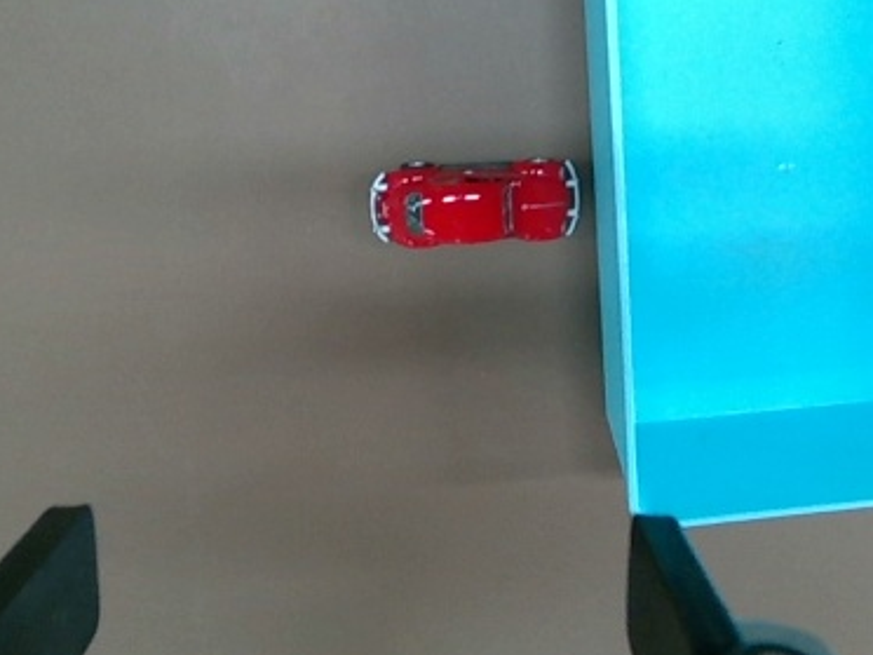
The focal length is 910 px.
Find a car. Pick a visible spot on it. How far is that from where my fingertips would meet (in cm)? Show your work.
Where the fingertips would meet: at (370, 536), depth ≈ 16.4 cm
Car: at (477, 203), depth ≈ 48.8 cm
Ahead = object depth - fingertip depth = 48.8 - 16.4 = 32.4 cm
Right of the fingertips ≈ 3.6 cm
Down from the fingertips ≈ -6.1 cm
Total distance = sqrt(ahead^2 + right^2 + down^2) = sqrt(32.4^2 + 3.6^2 + (-6.1)^2) = 33.2 cm
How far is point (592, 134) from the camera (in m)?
0.511
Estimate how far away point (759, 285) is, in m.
0.540
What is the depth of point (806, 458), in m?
0.504
